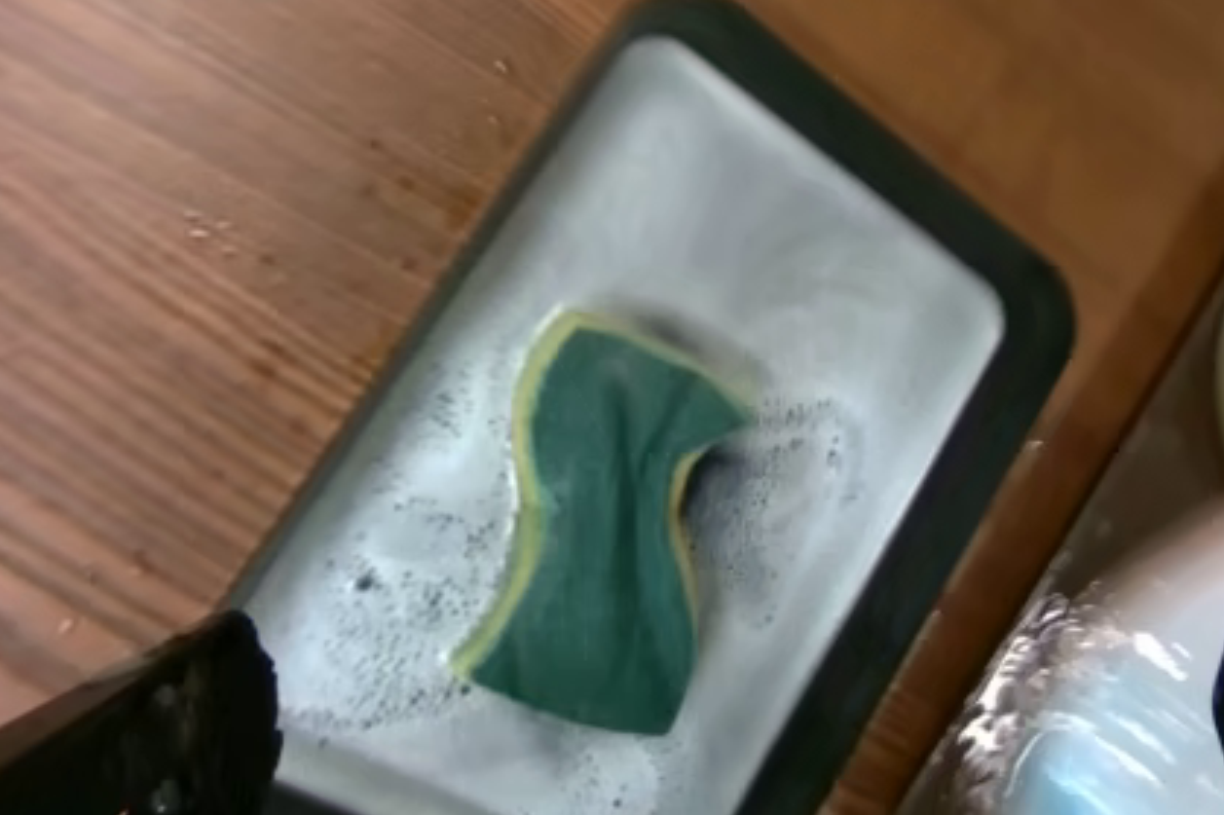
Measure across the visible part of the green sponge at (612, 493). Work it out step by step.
Real size ≈ 11.3 cm
Edge pixels: (561, 715), (649, 339)
Size in pixels = √((649 - 561)² + (715 - 339)²) = 386 px
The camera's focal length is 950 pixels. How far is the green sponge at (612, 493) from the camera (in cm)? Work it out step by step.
Distance from the camera = focal length · real size / size in pixels = 950 · 11.3 / 386 = 27.8 cm
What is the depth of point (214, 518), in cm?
27.2
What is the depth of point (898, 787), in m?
0.349
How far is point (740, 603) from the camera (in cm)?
32.3
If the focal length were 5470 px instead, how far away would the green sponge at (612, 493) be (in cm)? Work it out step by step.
Distance from the camera = focal length · real size / size in pixels = 5470 · 11.3 / 386 = 160.1 cm
